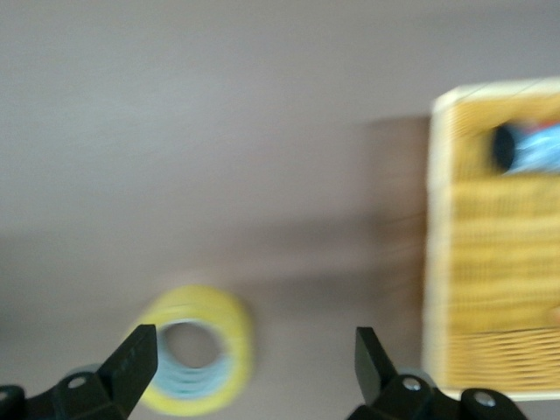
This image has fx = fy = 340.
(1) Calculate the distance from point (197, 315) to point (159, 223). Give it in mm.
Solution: approx. 97 mm
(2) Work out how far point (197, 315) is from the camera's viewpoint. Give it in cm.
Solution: approx. 32.4 cm
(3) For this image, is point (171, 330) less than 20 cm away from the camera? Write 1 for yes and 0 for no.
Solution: 0
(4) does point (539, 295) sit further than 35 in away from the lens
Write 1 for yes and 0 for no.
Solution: 0
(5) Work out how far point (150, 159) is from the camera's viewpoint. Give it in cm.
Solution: approx. 32.7 cm
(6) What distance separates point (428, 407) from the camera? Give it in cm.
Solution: approx. 9.6 cm
